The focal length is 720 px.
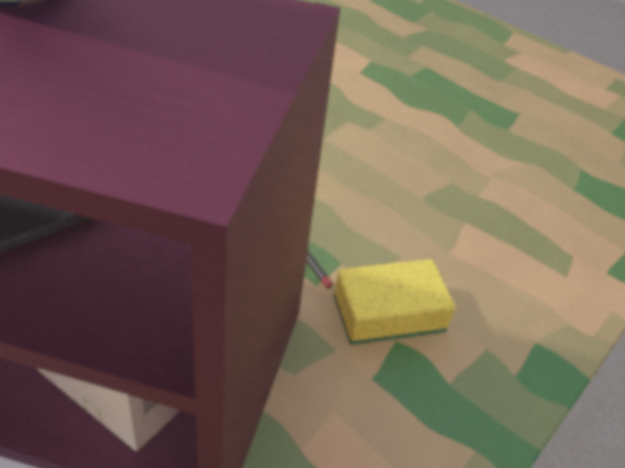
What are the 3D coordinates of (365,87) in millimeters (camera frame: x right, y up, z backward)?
(67, 185, -910)

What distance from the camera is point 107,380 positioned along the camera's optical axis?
0.400 meters

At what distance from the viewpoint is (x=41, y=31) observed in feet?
1.258

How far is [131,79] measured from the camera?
1.178ft

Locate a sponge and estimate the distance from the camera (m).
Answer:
(393, 301), 0.610 m

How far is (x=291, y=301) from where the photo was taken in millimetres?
558

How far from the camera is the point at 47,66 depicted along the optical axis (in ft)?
1.183

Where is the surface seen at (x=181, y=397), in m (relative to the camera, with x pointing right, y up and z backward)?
(-0.072, -0.090, -0.391)

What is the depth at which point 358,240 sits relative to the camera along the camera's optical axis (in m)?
0.710

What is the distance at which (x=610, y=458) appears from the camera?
151.5 cm

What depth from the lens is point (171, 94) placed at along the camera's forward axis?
1.159 feet

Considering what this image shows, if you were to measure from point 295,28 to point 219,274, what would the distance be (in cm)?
17.1
